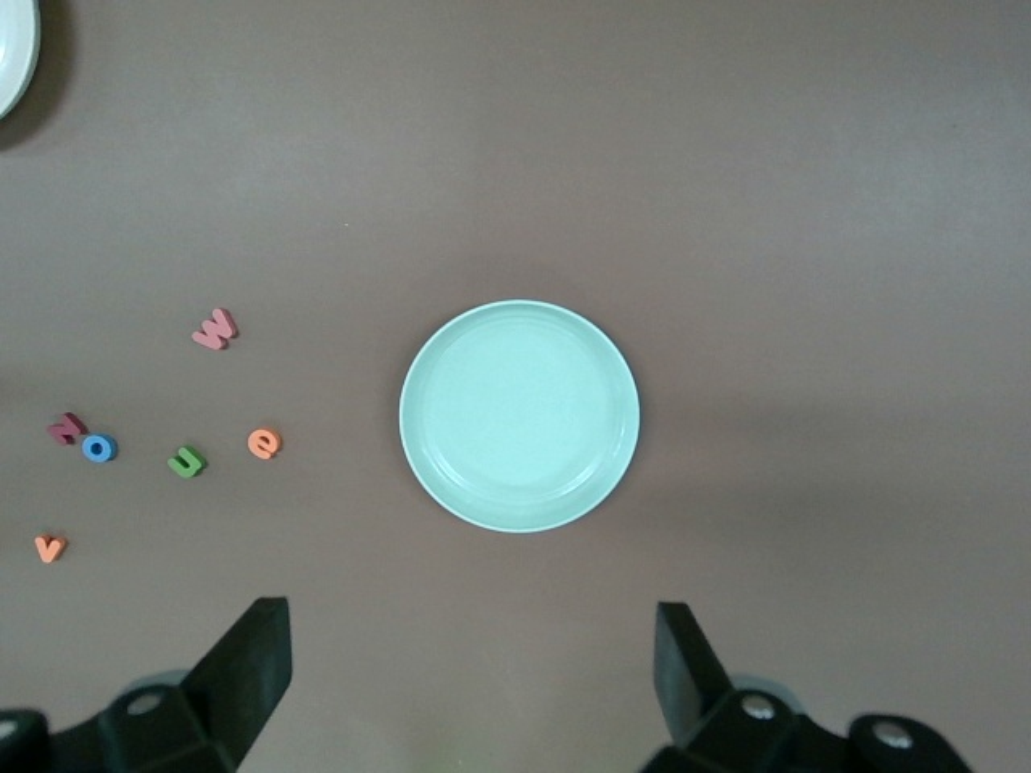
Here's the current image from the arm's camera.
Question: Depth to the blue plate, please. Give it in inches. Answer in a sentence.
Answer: From the lens, the blue plate is about 21.0 inches away.

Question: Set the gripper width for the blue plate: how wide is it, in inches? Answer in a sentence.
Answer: The blue plate is approximately 7.8 inches in width.

